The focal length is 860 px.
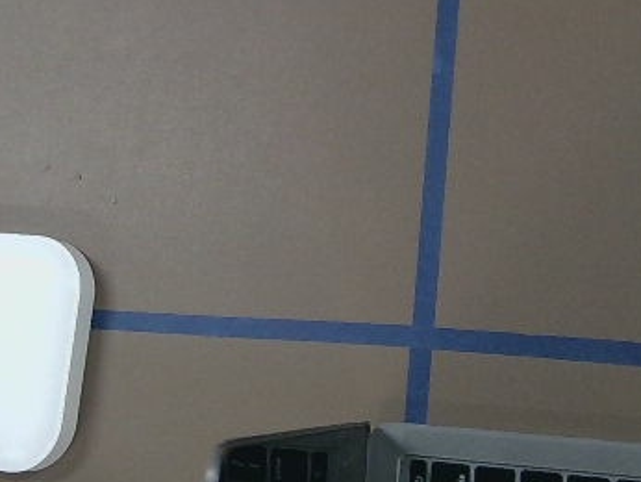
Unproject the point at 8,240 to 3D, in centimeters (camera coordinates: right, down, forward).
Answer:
(-16.0, -0.1, 43.6)

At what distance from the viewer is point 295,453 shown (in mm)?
263

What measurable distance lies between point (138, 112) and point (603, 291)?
0.24 metres

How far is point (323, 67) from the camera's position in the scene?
0.42 meters

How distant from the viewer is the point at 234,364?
0.41 meters

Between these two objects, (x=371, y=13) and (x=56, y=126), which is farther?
(x=56, y=126)

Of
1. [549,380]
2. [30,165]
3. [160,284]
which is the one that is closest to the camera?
[549,380]

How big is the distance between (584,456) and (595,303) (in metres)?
0.07

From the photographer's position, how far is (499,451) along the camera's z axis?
36.3cm

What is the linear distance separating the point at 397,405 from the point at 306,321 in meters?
0.06

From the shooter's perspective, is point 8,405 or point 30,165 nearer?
point 8,405

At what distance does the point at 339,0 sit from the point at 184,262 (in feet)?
0.48

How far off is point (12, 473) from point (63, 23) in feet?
0.79

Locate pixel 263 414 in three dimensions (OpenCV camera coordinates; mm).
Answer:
(-27, 82, 400)

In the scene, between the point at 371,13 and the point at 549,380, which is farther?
the point at 371,13

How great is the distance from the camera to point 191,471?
1.323 ft

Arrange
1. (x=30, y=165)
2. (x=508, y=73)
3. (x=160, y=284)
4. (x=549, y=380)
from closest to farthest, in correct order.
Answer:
(x=549, y=380), (x=508, y=73), (x=160, y=284), (x=30, y=165)

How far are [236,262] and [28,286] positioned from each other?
10.7cm

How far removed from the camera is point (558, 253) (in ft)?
1.24

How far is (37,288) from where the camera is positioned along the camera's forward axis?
42.6 cm

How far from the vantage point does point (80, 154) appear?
0.45m

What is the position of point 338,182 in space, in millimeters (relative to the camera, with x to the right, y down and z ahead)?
(8, -27, 411)

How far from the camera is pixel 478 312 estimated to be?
38.3 cm
